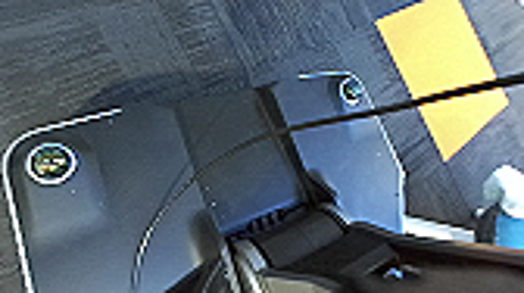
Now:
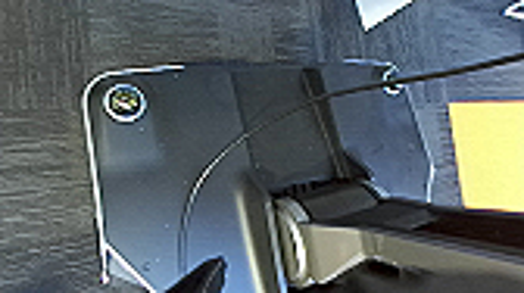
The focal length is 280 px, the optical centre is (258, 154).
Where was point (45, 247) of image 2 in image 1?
out of view
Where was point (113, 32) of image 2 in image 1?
out of view
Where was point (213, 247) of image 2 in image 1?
out of view
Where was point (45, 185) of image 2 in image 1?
out of view
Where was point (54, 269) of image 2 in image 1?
out of view
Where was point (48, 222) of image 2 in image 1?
out of view
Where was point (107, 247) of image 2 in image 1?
out of view
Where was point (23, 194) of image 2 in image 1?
out of view
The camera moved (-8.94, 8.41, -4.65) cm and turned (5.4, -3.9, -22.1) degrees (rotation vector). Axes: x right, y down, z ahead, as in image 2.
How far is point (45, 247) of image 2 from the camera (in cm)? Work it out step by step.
Match in image 1: out of view, so can't triangulate
Depth ≈ 56.3 cm
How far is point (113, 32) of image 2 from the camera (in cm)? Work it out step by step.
Match in image 1: out of view, so can't triangulate
Depth ≈ 65.6 cm
